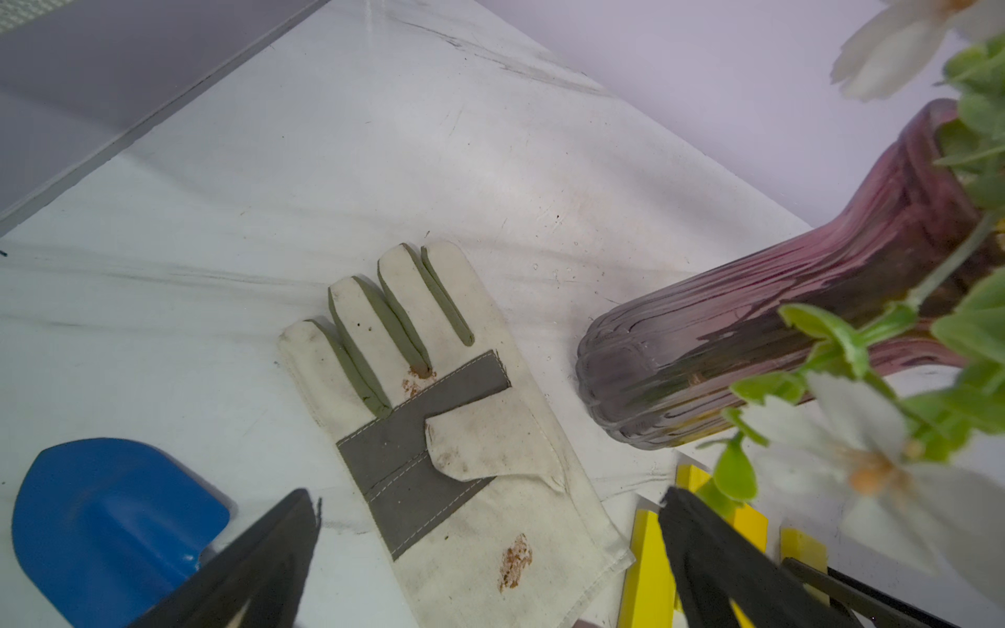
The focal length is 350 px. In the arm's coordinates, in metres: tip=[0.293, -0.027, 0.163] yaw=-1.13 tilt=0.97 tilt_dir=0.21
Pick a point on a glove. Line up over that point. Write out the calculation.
Glove: pixel (504, 544)
Spot straight below the gripper: (421, 502)
Error right in the picture ≈ 0.056 m
Error up in the picture ≈ -0.023 m
Picture right, in the arm's axes = (cos(yaw), sin(yaw)) = (cos(-1.13), sin(-1.13)) = (0.427, -0.904)
Picture up, in the arm's axes = (-sin(yaw), cos(yaw)) = (0.904, 0.427)
Move = error right * picture right + error up * picture up = 0.056 * (0.427, -0.904) + (-0.023) * (0.904, 0.427) = (0.003, -0.060) m
Target = tip + move = (0.293, -0.027) + (0.003, -0.060) = (0.296, -0.087) m
Distance to move = sqrt(0.003^2 + (-0.060)^2) = 0.060 m
Lined up before the move (within 0.02 m)? 0.060 >= 0.02, so no
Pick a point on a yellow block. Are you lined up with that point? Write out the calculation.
Yellow block: pixel (801, 548)
Spot straight below the gripper: (421, 502)
Error right in the picture ≈ 0.297 m
Error up in the picture ≈ -0.032 m
Picture right, in the arm's axes = (cos(yaw), sin(yaw)) = (cos(-1.13), sin(-1.13)) = (0.427, -0.904)
Picture up, in the arm's axes = (-sin(yaw), cos(yaw)) = (0.904, 0.427)
Move = error right * picture right + error up * picture up = 0.297 * (0.427, -0.904) + (-0.032) * (0.904, 0.427) = (0.098, -0.282) m
Target = tip + move = (0.293, -0.027) + (0.098, -0.282) = (0.391, -0.309) m
Distance to move = sqrt(0.098^2 + (-0.282)^2) = 0.299 m
Lined up (within 0.02 m)? 0.299 >= 0.02, so no
